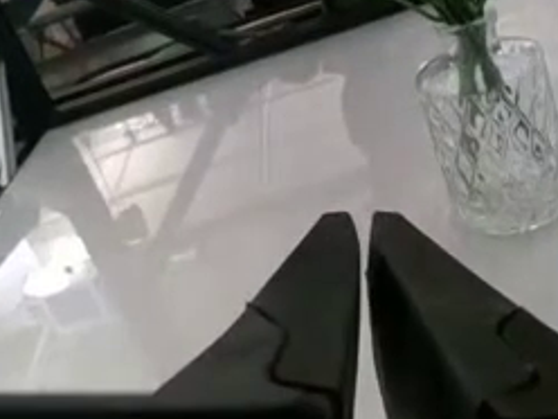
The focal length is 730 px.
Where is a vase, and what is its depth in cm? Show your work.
Pixel: (482, 84)
Edges: (432, 141), (557, 110)
Size in the image = √((557 − 432)² + (141 − 110)²) = 129 px
Physical size ≈ 6.2 cm
Depth = focal length × physical size ÷ size in the image = 730 × 6.2 ÷ 129 = 35.1 cm
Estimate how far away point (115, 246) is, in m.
0.507
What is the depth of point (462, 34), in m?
0.337
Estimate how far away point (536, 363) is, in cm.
6.3
